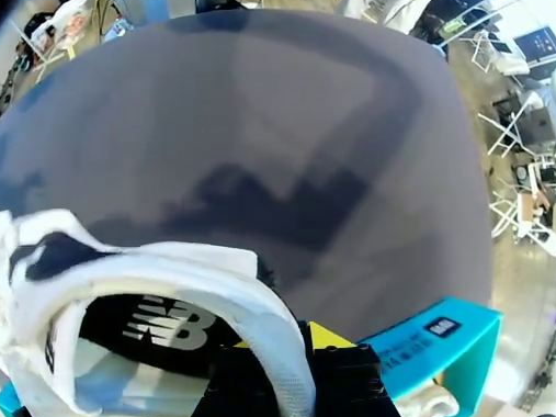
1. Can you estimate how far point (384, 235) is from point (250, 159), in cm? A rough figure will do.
~23 centimetres
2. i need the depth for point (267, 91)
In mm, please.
I'd say 322 millimetres.
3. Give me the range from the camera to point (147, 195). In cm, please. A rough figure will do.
That's 28 centimetres.
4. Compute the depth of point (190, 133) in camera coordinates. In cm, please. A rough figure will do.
Depth: 30 centimetres.
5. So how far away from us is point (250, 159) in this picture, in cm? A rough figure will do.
Point (250, 159) sits about 31 centimetres away.
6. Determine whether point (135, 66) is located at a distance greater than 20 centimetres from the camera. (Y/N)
Y
